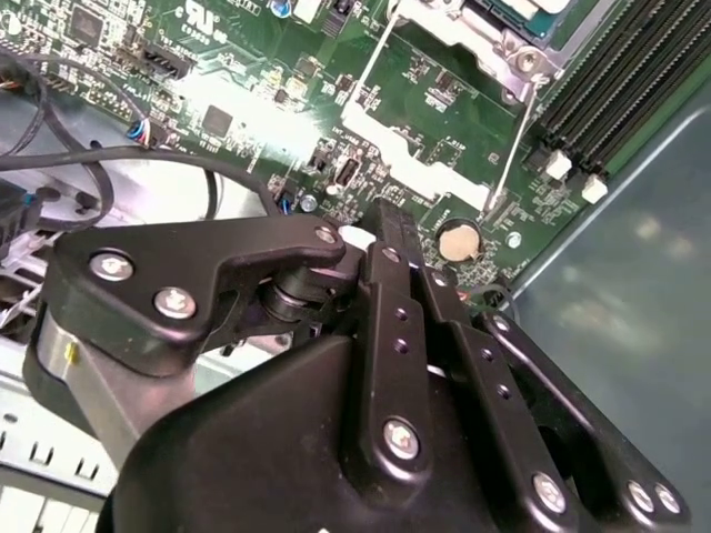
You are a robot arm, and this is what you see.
Q: Distance from camera: which is greater, pixel <342, 450> or pixel <644, 304>?
A: Pixel <644, 304>
Q: From the camera, how far is pixel <140, 121>?
A: Around 17.5 cm
Q: i need the depth for pixel <451, 413>
A: Around 8.5 cm
Q: depth from camera for pixel <89, 340>
A: Around 6.9 cm
Q: depth of pixel <599, 76>
A: Around 17.4 cm
Q: Checking: how far is pixel <140, 121> from pixel <644, 304>?
A: Around 25.1 cm
Q: What's the straight distance from pixel <342, 450> over to pixel <89, 340>?
A: Around 4.3 cm
Q: What depth does the camera see pixel <400, 391> at?
A: Around 7.3 cm
